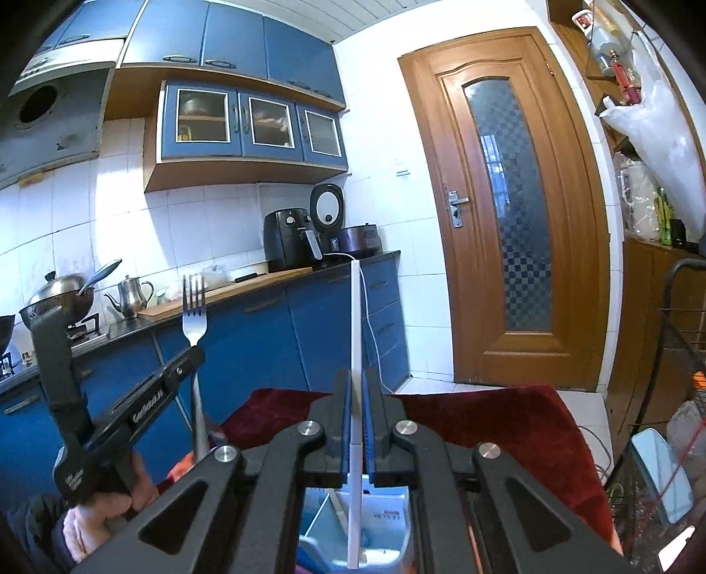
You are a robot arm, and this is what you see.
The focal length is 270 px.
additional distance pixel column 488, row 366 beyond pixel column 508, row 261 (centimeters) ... 18.2
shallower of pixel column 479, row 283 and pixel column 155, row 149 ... pixel column 155, row 149
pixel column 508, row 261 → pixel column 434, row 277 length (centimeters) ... 41.4
